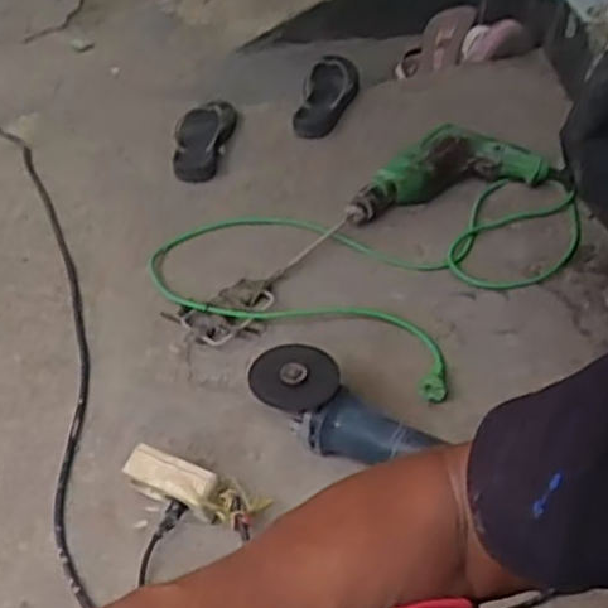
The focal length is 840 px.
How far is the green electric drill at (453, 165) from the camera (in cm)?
126.4
